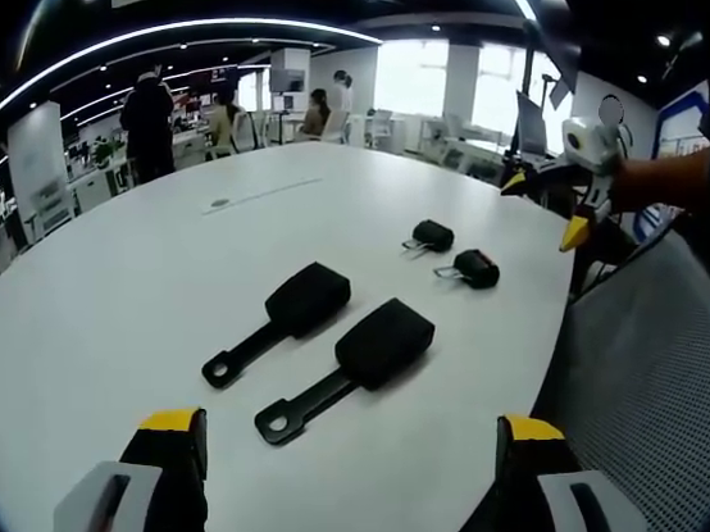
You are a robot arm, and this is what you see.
What's the depth of the spot at pixel (347,427) in this frame?
Options: 11.5 centimeters | 16.6 centimeters | 24.1 centimeters | 8.0 centimeters
16.6 centimeters
The spot at pixel (422,57) vs the spot at pixel (323,228), which is nearer the lens?
Options: the spot at pixel (422,57) | the spot at pixel (323,228)
the spot at pixel (323,228)
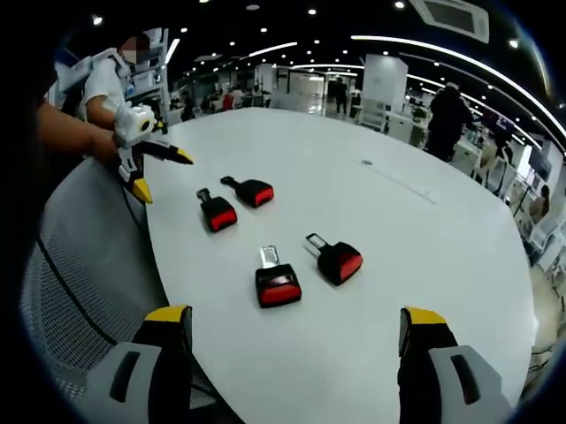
What's the depth of the spot at pixel (239,97) in this frame?
Options: 245.5 centimeters | 400.3 centimeters
400.3 centimeters
The spot at pixel (396,78) vs the spot at pixel (240,367), which is nearer the lens?
Options: the spot at pixel (396,78) | the spot at pixel (240,367)
the spot at pixel (240,367)
